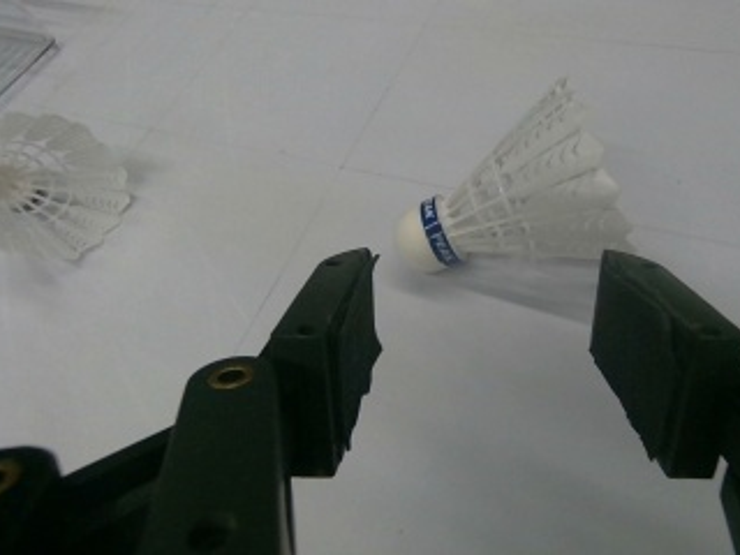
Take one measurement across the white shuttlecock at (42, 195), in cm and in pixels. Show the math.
Physical size ≈ 6.5 cm
Edge pixels: (42, 116), (42, 255)
Size in the image = 255 − 116 = 139 px
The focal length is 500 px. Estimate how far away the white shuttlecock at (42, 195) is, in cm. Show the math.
Distance from the camera = focal length × physical size / size in the image = 500 × 6.5 / 139 = 23.4 cm
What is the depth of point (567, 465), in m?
0.152
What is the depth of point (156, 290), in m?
0.212
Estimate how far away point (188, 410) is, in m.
0.063
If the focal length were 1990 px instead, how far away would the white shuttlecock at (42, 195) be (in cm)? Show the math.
Distance from the camera = focal length × physical size / size in the image = 1990 × 6.5 / 139 = 93.1 cm
